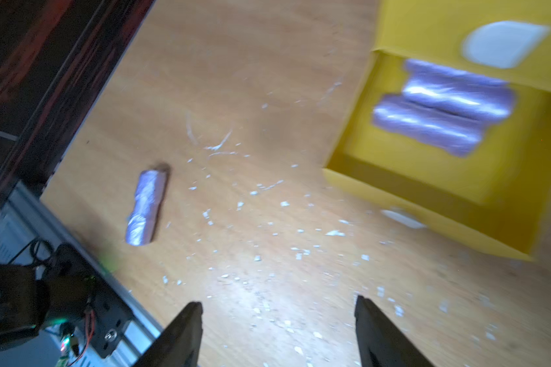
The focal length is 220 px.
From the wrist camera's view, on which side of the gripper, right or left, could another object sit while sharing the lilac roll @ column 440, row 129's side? Right
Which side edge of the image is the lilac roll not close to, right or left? Left
